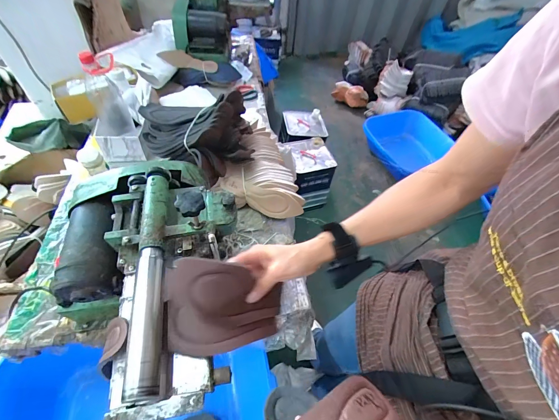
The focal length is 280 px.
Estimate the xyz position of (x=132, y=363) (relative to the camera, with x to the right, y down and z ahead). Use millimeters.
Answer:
(-162, 170, 308)

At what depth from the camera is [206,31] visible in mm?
1122

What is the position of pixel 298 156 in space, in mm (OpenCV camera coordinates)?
(90, -262, 1360)

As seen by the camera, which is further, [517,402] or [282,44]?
[282,44]

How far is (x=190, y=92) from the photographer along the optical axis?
3.184ft

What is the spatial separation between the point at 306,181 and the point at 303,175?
4.6 centimetres

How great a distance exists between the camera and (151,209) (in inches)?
16.66

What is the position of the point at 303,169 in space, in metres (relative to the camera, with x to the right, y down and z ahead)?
(0.112, -0.194, 1.328)

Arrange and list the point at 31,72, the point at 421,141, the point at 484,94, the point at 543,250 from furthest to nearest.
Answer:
the point at 421,141, the point at 31,72, the point at 484,94, the point at 543,250

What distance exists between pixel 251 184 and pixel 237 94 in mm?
238

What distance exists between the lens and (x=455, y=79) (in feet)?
5.597

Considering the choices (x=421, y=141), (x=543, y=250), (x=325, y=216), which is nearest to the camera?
(x=543, y=250)

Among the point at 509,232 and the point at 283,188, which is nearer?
the point at 509,232

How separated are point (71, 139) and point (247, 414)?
1.142 metres

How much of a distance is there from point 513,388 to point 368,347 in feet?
0.927

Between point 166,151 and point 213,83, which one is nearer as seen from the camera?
point 166,151

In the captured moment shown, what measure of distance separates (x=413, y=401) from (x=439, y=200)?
25.5cm

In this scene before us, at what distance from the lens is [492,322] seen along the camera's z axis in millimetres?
260

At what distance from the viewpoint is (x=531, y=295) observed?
0.193 metres

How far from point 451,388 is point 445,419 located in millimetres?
50

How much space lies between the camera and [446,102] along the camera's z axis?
5.800 feet

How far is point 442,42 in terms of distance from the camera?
2.225 m

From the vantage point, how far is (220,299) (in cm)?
34.4
